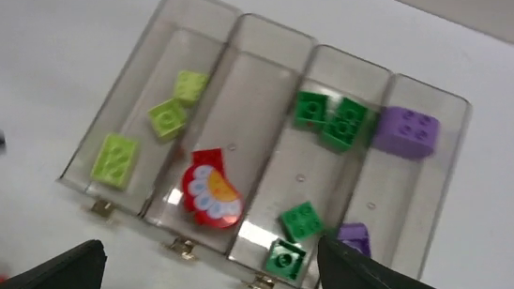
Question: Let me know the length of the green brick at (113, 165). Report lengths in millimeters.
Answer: Approx. 49 mm.

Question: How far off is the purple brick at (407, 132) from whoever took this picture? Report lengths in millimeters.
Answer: Approx. 355 mm.

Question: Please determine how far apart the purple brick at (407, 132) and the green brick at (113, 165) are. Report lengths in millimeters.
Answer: Approx. 287 mm.

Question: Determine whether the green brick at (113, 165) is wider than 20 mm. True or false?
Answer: True.

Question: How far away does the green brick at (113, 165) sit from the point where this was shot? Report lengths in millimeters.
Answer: Approx. 366 mm.

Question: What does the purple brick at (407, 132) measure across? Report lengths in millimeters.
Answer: Approx. 56 mm.

